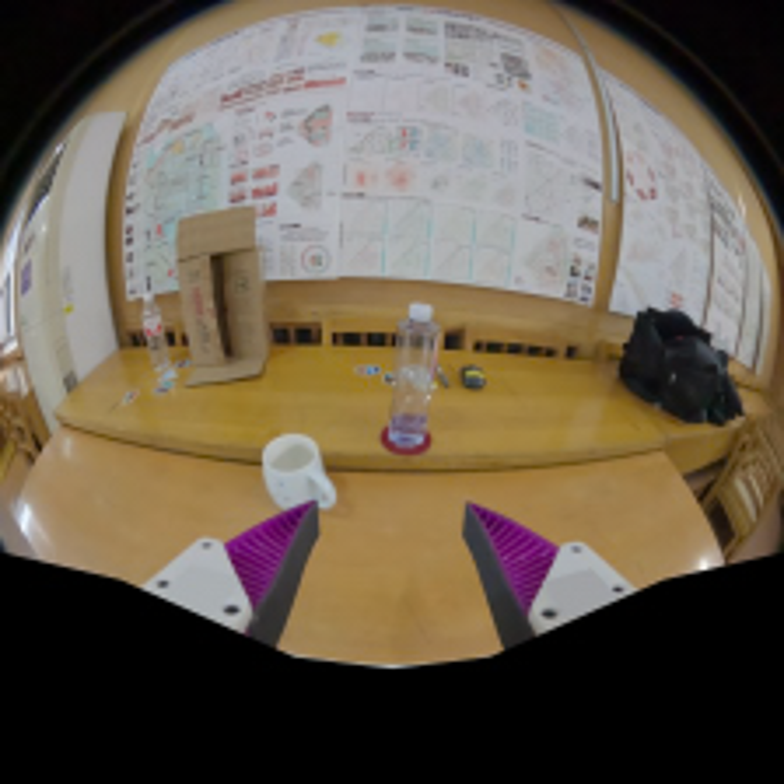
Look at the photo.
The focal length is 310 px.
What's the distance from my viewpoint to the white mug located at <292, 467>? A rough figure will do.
18in.
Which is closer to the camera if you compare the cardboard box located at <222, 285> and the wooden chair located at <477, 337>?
The cardboard box.
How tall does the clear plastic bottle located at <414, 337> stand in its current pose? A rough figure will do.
11in.
